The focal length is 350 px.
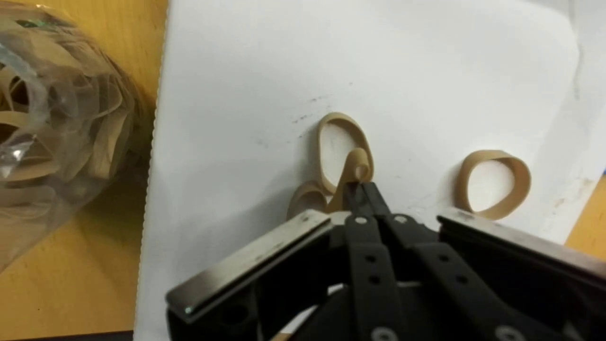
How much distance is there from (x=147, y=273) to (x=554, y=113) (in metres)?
0.274

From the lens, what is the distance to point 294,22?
7.37 inches

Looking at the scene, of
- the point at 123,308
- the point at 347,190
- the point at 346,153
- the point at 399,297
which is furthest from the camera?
the point at 123,308

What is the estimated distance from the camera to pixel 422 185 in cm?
22.0

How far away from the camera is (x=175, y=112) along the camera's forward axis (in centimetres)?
19.8

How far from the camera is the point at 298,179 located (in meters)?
0.216

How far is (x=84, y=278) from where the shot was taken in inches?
16.27

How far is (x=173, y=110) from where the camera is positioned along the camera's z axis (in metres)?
0.198

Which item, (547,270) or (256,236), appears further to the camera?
(256,236)

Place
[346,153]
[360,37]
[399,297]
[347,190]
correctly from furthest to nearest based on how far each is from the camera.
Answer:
[346,153], [360,37], [347,190], [399,297]

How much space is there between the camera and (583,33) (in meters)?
0.191

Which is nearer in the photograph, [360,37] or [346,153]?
[360,37]

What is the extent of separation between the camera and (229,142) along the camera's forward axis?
0.206m

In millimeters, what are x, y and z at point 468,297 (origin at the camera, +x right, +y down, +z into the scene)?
(42, 32, 88)

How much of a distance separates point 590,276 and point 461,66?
13.4 cm

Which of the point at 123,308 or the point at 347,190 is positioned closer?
the point at 347,190

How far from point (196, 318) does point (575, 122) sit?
23.6 cm

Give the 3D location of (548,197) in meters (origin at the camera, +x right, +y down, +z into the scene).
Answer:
(0.159, 0.017, 0.223)

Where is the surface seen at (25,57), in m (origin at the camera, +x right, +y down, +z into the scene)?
(-0.102, -0.042, 0.128)

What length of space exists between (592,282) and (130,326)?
0.481 m

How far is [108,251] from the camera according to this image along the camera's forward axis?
40.3 cm

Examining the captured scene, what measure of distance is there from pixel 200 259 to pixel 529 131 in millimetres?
222

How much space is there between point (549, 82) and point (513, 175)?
58 mm
